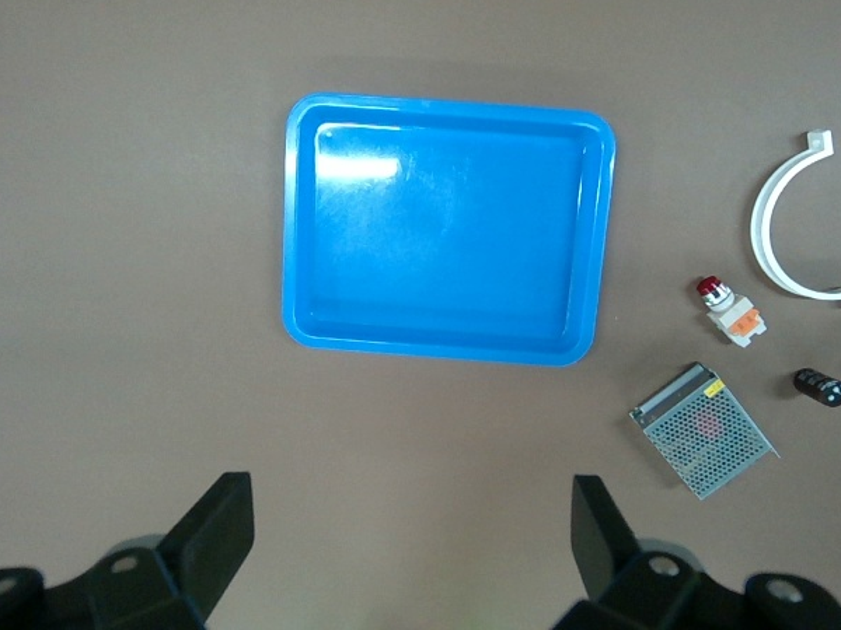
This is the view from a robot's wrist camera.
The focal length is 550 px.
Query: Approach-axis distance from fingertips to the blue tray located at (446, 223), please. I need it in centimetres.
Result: About 43.6 cm.
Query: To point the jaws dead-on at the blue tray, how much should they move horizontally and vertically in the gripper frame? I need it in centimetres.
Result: Right: 1.0 cm and up: 10.8 cm.
